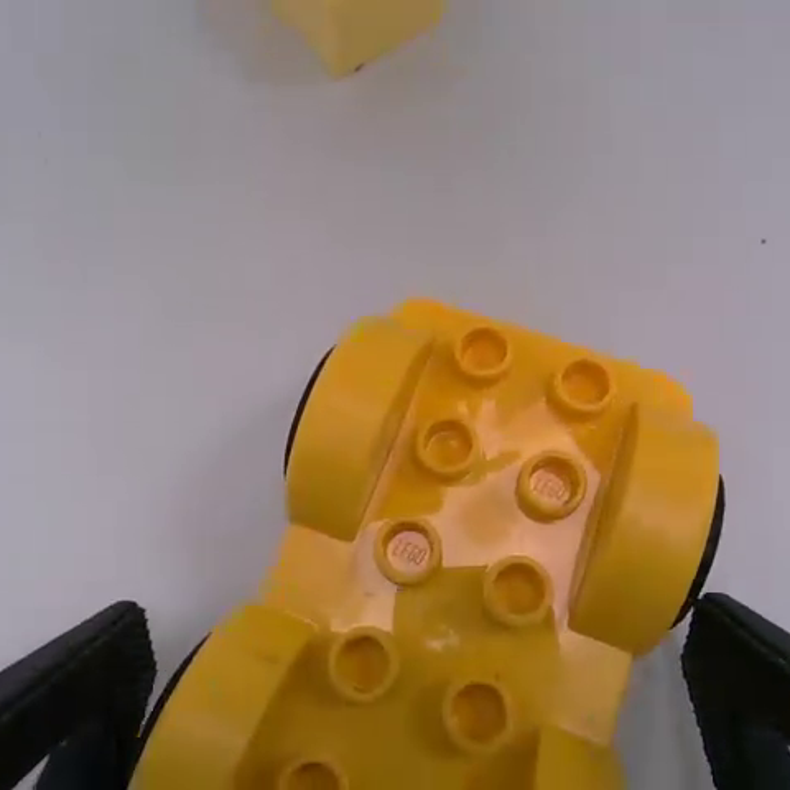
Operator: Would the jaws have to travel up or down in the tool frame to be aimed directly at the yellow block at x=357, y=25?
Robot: up
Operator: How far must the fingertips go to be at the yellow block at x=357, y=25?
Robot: roughly 13.0 cm
